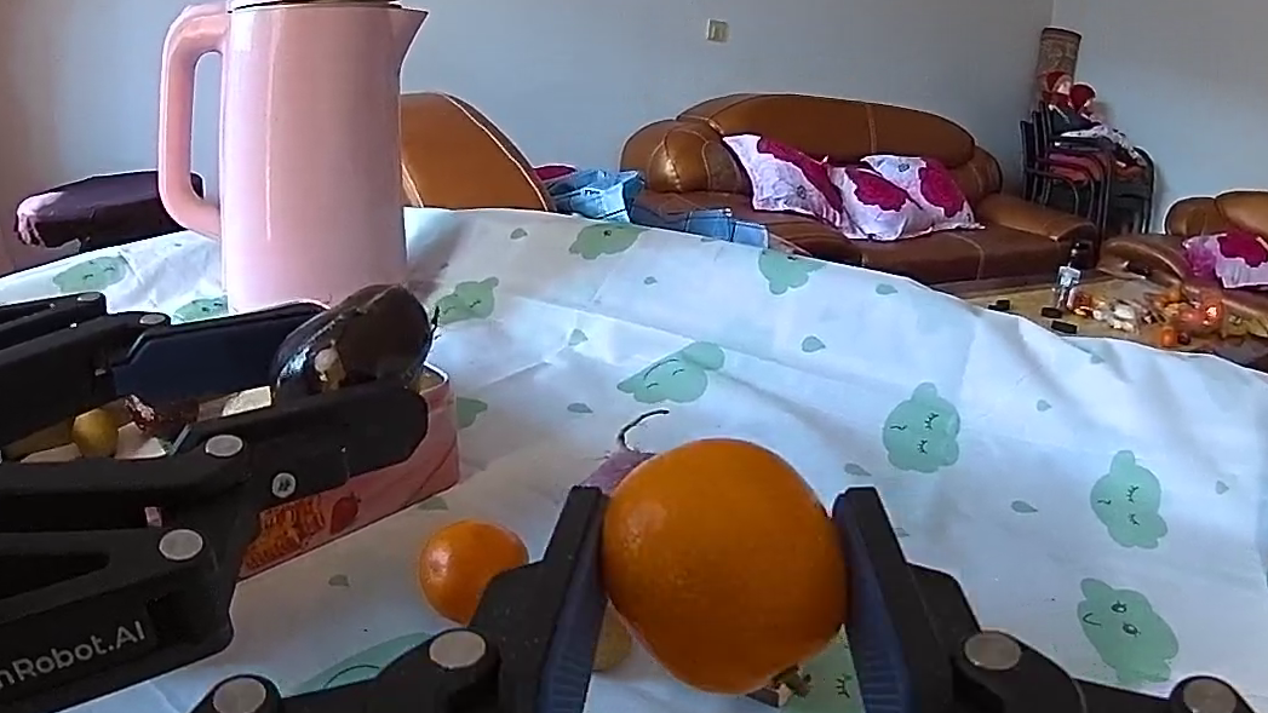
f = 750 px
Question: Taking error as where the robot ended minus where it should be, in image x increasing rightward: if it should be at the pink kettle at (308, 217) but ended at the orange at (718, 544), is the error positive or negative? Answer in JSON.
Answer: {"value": "positive"}

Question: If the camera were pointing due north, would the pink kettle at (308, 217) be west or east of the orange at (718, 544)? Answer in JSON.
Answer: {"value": "west"}

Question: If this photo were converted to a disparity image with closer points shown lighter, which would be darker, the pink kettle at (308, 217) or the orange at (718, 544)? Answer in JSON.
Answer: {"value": "the pink kettle"}

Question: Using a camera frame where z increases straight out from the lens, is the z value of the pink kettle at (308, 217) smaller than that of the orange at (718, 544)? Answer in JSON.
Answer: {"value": "no"}

